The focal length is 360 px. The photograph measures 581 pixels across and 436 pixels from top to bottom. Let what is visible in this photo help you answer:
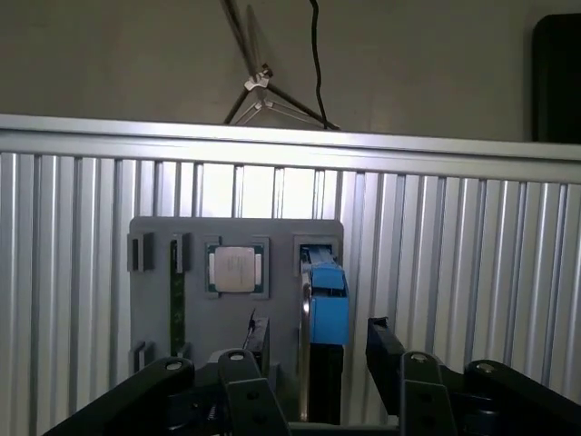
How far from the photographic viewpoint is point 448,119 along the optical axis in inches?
44.56

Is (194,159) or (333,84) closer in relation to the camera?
(194,159)

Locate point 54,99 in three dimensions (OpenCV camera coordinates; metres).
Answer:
(-0.755, -0.397, 1.141)

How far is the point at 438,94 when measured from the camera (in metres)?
1.13

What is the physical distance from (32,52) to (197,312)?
1.26 meters

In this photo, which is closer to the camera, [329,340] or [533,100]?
[329,340]

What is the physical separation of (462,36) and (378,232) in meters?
1.09

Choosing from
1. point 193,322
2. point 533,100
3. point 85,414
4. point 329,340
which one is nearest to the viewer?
point 85,414

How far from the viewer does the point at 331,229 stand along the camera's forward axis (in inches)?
13.51

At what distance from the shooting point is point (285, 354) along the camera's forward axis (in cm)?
34.8

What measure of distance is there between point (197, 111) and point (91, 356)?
929 millimetres

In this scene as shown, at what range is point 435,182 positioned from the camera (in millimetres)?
349

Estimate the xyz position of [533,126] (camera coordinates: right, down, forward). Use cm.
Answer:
(76.3, -30.2, 111.5)

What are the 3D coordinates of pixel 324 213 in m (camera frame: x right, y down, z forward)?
(0.034, -0.009, 0.350)

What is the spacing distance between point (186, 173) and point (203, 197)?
1.11 inches

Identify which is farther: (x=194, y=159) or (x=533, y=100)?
(x=533, y=100)

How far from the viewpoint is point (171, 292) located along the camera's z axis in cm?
31.8

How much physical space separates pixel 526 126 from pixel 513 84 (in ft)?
0.46

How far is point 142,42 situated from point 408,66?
84.9cm

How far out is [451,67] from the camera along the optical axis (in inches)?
44.63

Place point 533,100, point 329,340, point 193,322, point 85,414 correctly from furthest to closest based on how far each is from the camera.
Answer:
point 533,100 → point 193,322 → point 329,340 → point 85,414

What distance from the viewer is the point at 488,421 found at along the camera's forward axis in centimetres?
10.1

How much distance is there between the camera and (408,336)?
353mm
